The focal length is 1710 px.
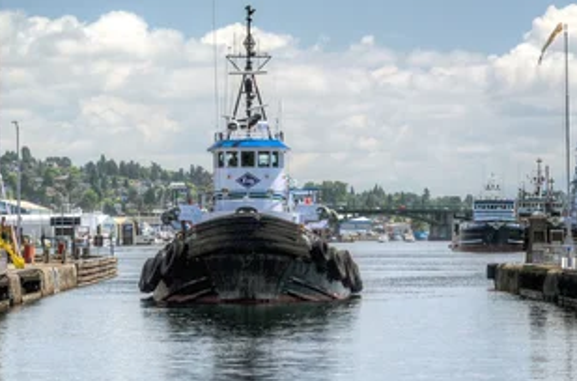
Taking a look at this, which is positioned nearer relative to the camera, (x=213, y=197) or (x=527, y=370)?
(x=527, y=370)

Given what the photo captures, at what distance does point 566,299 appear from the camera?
74.5 meters

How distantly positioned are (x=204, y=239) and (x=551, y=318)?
47.9 ft

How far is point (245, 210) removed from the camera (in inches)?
2858

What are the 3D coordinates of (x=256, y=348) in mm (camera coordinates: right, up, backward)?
(-894, -4458, -48655)

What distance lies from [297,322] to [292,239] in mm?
8807

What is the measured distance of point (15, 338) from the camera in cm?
5338

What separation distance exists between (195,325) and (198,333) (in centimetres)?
406

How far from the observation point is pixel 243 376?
40.1 metres

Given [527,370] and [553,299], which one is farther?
[553,299]

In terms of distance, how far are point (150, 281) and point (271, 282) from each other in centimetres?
1073

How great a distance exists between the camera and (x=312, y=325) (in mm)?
59707

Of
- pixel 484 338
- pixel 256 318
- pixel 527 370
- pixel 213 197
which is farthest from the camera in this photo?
pixel 213 197

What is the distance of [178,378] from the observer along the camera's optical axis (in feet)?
131

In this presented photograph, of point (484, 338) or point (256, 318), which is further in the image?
point (256, 318)

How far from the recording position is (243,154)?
78.5 meters

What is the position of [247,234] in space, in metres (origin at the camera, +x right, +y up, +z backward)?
(-1.64, -1.75, -68.66)

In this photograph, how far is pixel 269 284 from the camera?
232 feet

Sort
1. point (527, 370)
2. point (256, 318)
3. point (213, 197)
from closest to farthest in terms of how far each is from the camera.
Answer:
point (527, 370), point (256, 318), point (213, 197)

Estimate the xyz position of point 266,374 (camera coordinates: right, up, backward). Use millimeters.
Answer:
(-524, -4322, -40476)

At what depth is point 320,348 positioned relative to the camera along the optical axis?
160 feet

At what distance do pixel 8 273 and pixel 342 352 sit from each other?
33.6m

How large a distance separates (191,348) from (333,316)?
17284mm
